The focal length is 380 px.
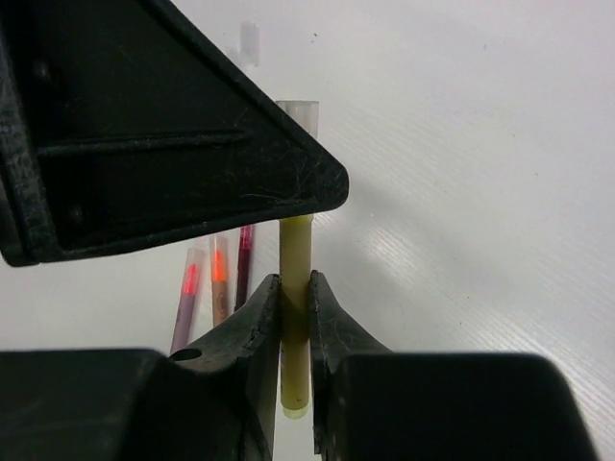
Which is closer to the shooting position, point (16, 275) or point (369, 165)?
point (369, 165)

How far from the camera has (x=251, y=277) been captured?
30.5cm

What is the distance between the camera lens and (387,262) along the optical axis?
0.28 meters

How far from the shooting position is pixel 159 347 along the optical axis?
1.033 ft

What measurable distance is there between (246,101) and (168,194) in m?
0.03

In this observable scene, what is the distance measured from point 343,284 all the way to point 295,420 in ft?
0.34

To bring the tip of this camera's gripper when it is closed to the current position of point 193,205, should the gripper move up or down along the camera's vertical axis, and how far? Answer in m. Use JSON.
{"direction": "up", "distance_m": 0.027}

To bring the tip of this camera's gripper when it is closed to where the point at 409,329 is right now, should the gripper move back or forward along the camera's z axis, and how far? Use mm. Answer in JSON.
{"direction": "forward", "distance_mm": 116}

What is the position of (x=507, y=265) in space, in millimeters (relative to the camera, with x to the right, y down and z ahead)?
(135, 22, 256)

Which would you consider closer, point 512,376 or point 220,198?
point 512,376

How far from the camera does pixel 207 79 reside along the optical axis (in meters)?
0.10

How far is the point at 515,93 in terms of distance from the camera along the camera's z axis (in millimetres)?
278

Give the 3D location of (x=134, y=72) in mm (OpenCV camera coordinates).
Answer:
(-41, -37, 87)

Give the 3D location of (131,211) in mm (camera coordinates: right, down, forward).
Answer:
(-44, -5, 94)

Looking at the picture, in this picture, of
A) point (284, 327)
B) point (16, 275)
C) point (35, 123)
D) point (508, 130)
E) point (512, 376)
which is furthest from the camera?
point (16, 275)

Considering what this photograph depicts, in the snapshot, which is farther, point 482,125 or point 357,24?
point 357,24

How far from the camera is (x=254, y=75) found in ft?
1.13

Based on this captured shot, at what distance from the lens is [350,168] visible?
0.30 m

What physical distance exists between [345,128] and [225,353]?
0.26 m

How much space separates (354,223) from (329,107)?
10.3 centimetres

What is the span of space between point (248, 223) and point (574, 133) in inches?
10.32

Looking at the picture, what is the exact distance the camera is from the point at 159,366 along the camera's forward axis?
3.8 centimetres

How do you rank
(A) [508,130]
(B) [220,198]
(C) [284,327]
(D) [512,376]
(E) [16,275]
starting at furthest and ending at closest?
(E) [16,275]
(A) [508,130]
(C) [284,327]
(B) [220,198]
(D) [512,376]

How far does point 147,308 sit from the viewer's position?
12.81 inches

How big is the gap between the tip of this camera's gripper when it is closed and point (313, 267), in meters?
0.14

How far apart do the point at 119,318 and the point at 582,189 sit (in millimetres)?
374

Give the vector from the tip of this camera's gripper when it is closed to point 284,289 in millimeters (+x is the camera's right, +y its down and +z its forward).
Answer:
(-3, 0, -18)
